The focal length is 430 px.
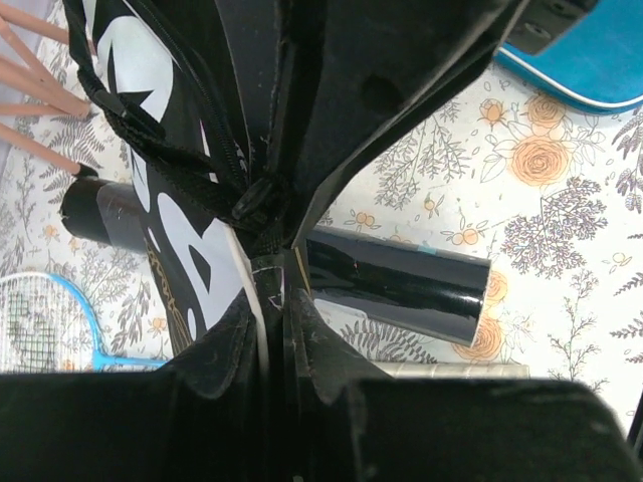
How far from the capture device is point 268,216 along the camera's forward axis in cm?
12.0

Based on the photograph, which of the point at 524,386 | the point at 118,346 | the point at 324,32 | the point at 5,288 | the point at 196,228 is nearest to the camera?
the point at 524,386

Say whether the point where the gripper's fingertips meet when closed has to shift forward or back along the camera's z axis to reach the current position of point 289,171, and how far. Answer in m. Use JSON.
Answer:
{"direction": "back", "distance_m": 0.046}

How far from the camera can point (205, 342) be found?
9.3cm

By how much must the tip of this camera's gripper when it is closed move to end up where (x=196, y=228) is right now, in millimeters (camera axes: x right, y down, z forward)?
(-34, -25, 17)

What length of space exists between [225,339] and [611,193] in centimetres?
34.5

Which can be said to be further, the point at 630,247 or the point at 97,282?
the point at 97,282

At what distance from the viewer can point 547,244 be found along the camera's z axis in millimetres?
348

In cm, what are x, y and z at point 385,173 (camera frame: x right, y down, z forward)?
(5.5, -6.0, 38.7)

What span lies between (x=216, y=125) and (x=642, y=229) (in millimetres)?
331

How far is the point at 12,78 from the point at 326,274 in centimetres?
35.8

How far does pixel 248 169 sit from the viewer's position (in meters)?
0.120

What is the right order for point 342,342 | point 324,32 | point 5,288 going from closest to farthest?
point 324,32 → point 342,342 → point 5,288

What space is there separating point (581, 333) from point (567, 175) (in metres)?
0.121

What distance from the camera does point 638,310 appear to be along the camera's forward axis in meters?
0.328

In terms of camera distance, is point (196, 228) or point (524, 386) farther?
point (196, 228)

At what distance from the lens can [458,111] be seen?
1.230ft

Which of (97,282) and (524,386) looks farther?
(97,282)

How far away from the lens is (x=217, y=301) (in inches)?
6.61

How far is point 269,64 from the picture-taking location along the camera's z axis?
3.15 inches

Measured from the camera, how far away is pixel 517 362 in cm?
34.6

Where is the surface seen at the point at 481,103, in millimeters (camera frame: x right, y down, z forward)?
(132, -114, 370)

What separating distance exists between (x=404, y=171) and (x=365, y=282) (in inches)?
4.53

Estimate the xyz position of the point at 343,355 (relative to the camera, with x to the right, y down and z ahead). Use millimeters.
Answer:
(4, 23, 88)

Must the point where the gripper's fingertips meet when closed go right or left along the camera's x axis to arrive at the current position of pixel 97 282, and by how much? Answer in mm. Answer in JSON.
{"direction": "left", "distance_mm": 238}

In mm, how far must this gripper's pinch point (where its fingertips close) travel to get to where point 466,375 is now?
237
